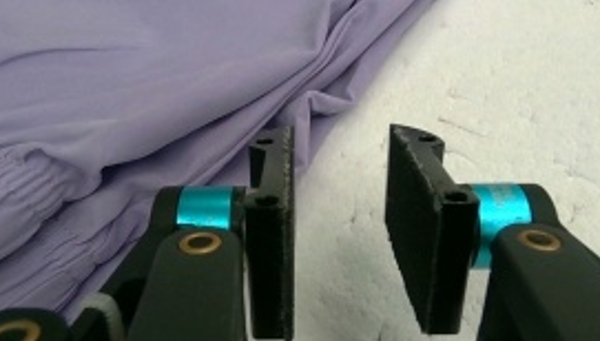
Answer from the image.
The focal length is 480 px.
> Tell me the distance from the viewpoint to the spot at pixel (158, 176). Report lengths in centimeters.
14.0
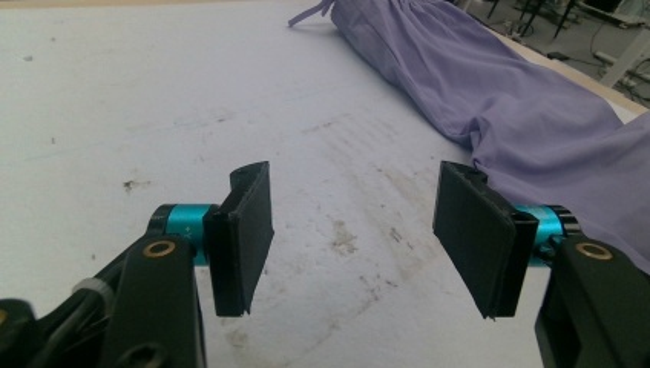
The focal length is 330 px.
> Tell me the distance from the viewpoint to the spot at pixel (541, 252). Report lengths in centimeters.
7.8
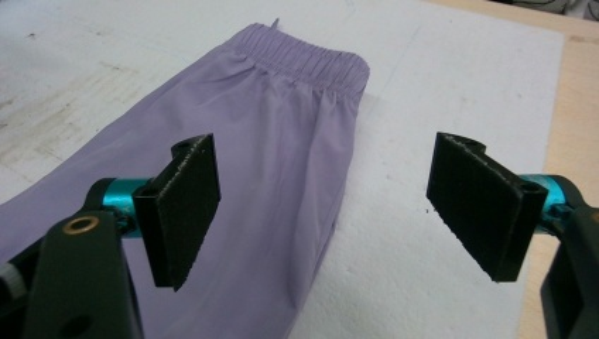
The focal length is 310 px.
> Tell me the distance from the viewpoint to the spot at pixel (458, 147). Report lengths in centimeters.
9.5
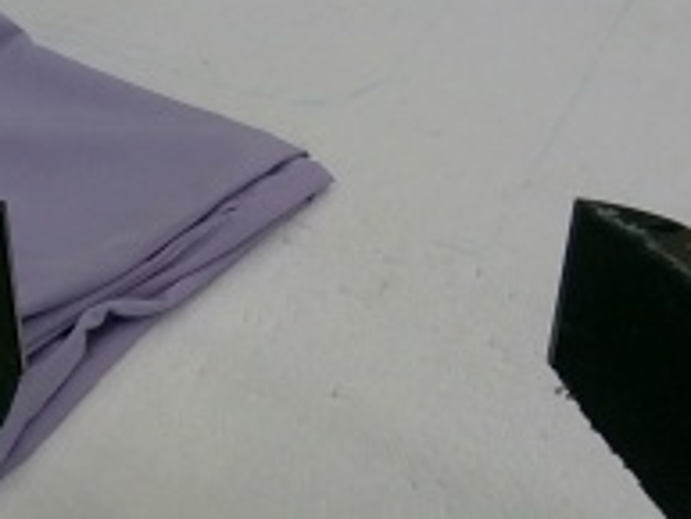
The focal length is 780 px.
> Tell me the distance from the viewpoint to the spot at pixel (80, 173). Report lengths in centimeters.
26.9
